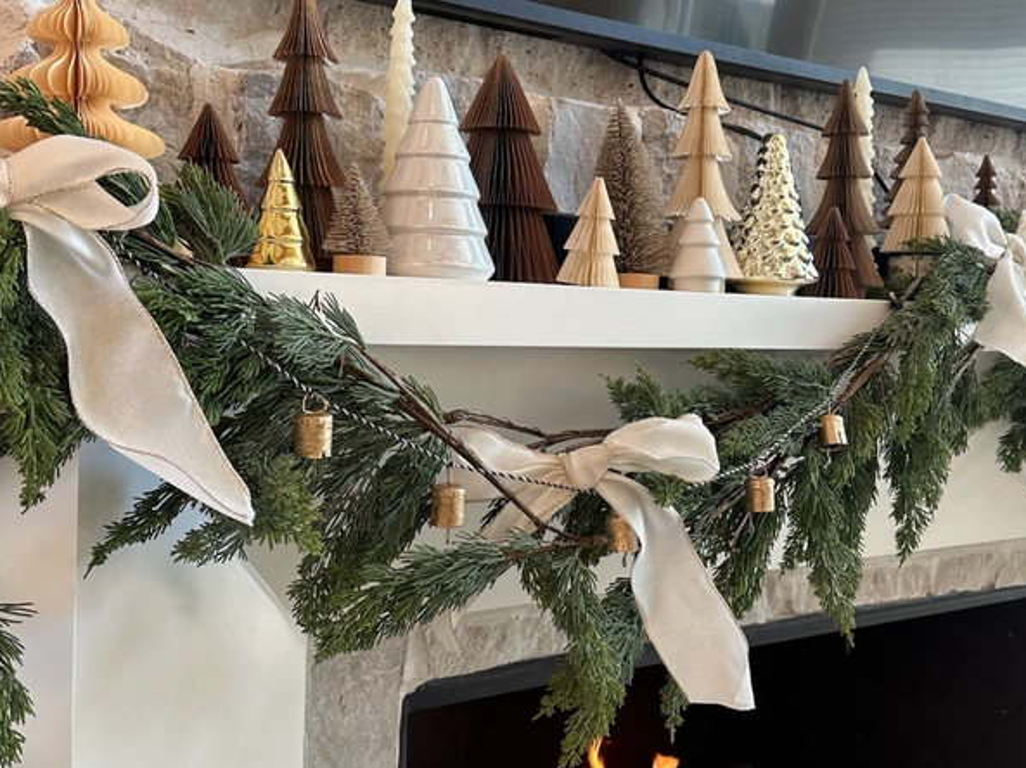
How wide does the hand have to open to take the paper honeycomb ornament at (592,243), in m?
Roughly 0.062 m.
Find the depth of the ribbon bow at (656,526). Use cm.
Roughly 147.9 cm from the viewpoint.
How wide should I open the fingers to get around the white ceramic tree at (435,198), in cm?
Somewhere near 10.9 cm.
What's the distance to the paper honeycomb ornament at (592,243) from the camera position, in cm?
Its depth is about 156.3 cm.
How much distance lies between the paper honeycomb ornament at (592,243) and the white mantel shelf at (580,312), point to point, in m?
Straight line: 0.104 m.
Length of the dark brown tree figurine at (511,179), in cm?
Somewhere around 27.3 cm.
